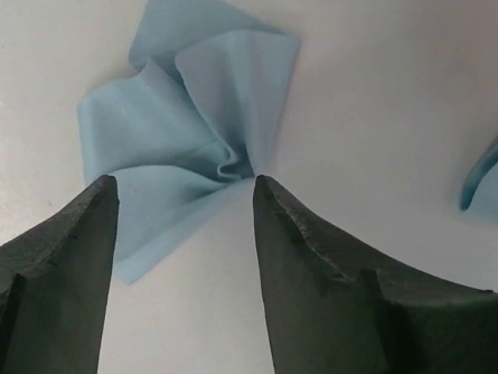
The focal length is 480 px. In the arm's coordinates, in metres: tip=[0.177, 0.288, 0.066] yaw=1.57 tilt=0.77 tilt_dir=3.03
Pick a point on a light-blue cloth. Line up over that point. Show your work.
Light-blue cloth: pixel (178, 123)
Going straight down, the gripper lands at: (171, 152)
Gap right in the image ≈ 0.003 m
Gap up in the image ≈ 0.012 m
Image right, in the arm's axes = (cos(yaw), sin(yaw)) = (cos(1.57), sin(1.57)) = (0.001, 1.000)
Image up, in the arm's axes = (-sin(yaw), cos(yaw)) = (-1.000, 0.001)
Move = gap right × image right + gap up × image up = 0.003 × (0.001, 1.000) + 0.012 × (-1.000, 0.001) = (-0.012, 0.003) m
Goal = tip + move = (0.177, 0.288) + (-0.012, 0.003) = (0.165, 0.291) m
Length of the move = √((-0.012)² + 0.003²) = 0.012 m
Lined up before the move (within 0.02 m)? 0.012 < 0.02, so yes
